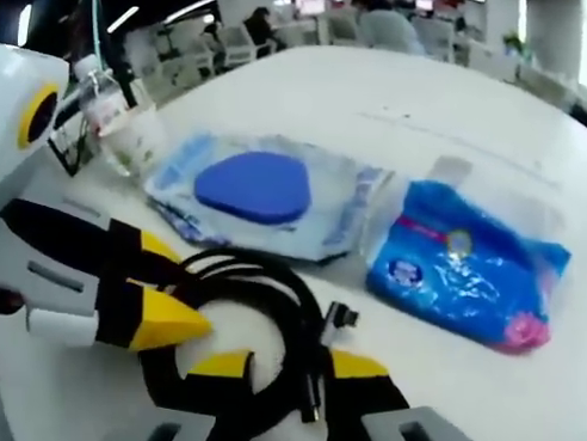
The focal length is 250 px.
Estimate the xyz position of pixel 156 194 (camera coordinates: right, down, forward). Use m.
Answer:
(-0.129, -0.027, 0.215)

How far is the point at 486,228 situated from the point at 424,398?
0.105m

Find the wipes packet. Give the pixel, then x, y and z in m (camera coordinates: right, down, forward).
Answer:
[476, 265], at (0.112, 0.025, 0.123)

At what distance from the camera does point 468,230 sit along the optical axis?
13.0 cm

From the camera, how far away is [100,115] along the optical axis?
21.9cm

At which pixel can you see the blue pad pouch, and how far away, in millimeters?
(261, 189), 197 millimeters

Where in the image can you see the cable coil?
(284, 292)

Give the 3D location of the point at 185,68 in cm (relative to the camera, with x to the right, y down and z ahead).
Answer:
(-174.7, -256.6, 338.6)

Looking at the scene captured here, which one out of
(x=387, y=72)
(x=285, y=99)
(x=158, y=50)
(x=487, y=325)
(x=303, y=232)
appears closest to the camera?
(x=487, y=325)

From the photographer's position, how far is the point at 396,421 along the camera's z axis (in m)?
0.045

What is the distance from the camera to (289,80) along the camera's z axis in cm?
45.5

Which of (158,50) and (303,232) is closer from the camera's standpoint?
(303,232)

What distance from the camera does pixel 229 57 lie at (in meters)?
2.568

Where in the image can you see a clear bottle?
(118, 123)

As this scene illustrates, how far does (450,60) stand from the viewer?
1.884 meters

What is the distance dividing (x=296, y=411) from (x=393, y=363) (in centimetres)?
5.6

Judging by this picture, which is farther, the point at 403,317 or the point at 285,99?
the point at 285,99

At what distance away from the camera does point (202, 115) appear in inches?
15.28

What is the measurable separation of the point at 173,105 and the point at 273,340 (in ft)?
1.796

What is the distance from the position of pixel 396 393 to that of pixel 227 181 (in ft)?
0.644

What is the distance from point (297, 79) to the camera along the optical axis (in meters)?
0.455
